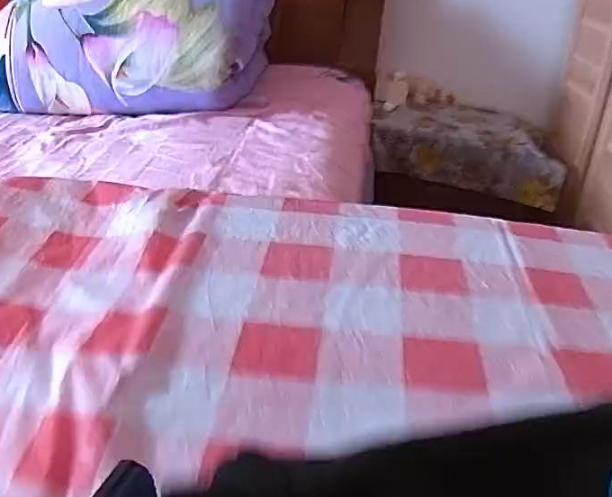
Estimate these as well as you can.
1. How far does the red-and-white checked cloth near x=351, y=339 lie from the point of view of this shot? In millimetres, please. Reply in plain English.
Along the camera's viewing axis, the red-and-white checked cloth near x=351, y=339 is 388 mm out.
2. Is the point at x=272, y=67 nearer to the point the photo was taken from than the point at x=352, y=482? Write 1 for yes and 0 for no.
0
3. ok so the covered bedside stand near x=468, y=150 and the point at x=202, y=299, which one is further away from the camera in this shot
Reply in plain English.
In this photo, of the covered bedside stand near x=468, y=150 and the point at x=202, y=299, the more distant one is the covered bedside stand near x=468, y=150.
4. How far from the camera would you say the purple floral quilt roll near x=135, y=33 is? In millimetres, please. Reply in plain English.
From the lens, the purple floral quilt roll near x=135, y=33 is about 1083 mm away.
5. How far off is the point at x=240, y=425 from whoever took this picture? In millimetres, please. Reply in plain English.
The picture puts the point at x=240, y=425 at a depth of 317 mm.
6. Does the camera see the point at x=413, y=26 at a greater distance than the point at x=6, y=121? Write 1 for yes and 0 for no.
1
